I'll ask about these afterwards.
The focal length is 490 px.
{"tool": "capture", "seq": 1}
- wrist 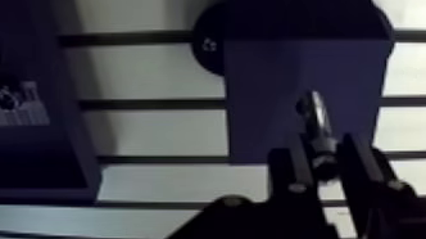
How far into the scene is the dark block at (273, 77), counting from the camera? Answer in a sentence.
The dark block at (273, 77) has a depth from the camera of 22.0 cm.

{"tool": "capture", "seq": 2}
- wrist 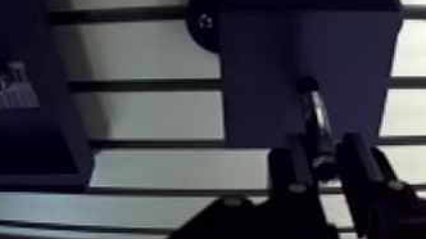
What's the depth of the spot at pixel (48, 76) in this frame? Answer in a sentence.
The estimated depth of the spot at pixel (48, 76) from the camera is 27.1 cm.

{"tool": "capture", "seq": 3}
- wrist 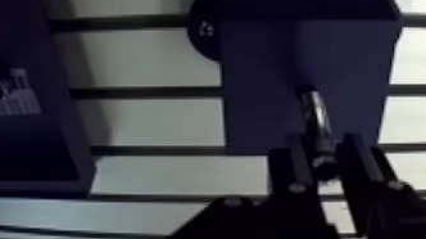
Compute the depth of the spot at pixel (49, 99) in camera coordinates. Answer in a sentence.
From the lens, the spot at pixel (49, 99) is about 27.9 cm away.

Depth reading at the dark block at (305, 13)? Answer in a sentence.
The z-distance from the camera to the dark block at (305, 13) is 19.5 cm.

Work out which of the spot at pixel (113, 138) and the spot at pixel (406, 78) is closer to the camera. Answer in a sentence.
Of the spot at pixel (406, 78) and the spot at pixel (113, 138), the one nearer the lens is the spot at pixel (406, 78).

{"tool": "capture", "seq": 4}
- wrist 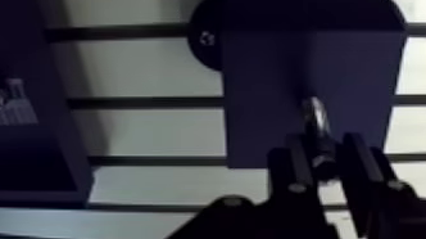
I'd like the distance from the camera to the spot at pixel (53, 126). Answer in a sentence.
From where the picture was taken, the spot at pixel (53, 126) is about 27.9 cm away.

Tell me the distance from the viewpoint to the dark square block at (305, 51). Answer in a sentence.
The depth at the dark square block at (305, 51) is 19.2 cm.

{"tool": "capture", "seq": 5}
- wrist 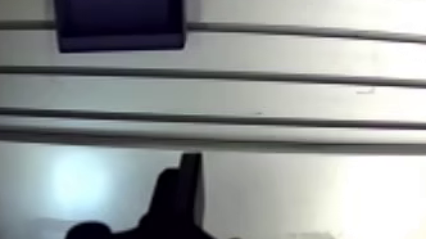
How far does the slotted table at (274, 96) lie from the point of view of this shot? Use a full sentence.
The distance from the camera to the slotted table at (274, 96) comes out to 51.2 cm.

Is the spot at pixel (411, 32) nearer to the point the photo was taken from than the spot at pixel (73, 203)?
yes

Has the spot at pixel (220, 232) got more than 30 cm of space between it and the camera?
yes

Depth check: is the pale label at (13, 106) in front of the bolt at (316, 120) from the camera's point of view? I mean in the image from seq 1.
no

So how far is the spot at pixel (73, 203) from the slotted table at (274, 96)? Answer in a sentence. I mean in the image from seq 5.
The direct distance between the spot at pixel (73, 203) and the slotted table at (274, 96) works out to 26.4 cm.

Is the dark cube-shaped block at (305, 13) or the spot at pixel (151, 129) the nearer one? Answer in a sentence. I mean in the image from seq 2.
Of the dark cube-shaped block at (305, 13) and the spot at pixel (151, 129), nearest the camera position is the dark cube-shaped block at (305, 13).

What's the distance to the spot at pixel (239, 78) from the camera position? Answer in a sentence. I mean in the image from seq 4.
The range from the camera to the spot at pixel (239, 78) is 20.1 cm.

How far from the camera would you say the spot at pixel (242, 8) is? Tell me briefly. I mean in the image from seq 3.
The spot at pixel (242, 8) sits 20.1 cm from the camera.

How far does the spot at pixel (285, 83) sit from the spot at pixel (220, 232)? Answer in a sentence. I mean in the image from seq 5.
From the spot at pixel (220, 232) to the spot at pixel (285, 83) it is 19.6 cm.

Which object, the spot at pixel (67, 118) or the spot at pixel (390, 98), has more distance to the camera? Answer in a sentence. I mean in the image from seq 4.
Of the spot at pixel (67, 118) and the spot at pixel (390, 98), the more distant from the viewpoint is the spot at pixel (67, 118).

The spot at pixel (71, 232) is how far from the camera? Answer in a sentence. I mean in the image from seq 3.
The estimated depth of the spot at pixel (71, 232) from the camera is 41.5 cm.

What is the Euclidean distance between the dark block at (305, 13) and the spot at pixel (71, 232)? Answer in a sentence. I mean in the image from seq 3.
The spot at pixel (71, 232) lies at a distance from the dark block at (305, 13) of about 30.8 cm.

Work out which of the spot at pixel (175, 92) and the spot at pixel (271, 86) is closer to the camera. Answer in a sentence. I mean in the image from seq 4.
Between the spot at pixel (175, 92) and the spot at pixel (271, 86), the lens is nearest to the spot at pixel (271, 86).

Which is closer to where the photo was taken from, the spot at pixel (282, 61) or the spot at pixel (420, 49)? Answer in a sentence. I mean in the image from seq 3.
Depth-wise, of the spot at pixel (282, 61) and the spot at pixel (420, 49), the nearer is the spot at pixel (282, 61).

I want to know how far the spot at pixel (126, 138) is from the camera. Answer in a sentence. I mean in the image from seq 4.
From where the picture was taken, the spot at pixel (126, 138) is about 32.2 cm away.

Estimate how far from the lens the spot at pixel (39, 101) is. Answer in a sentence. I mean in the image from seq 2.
The spot at pixel (39, 101) is at a depth of 30.9 cm.

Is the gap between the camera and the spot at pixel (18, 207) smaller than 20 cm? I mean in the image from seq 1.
no

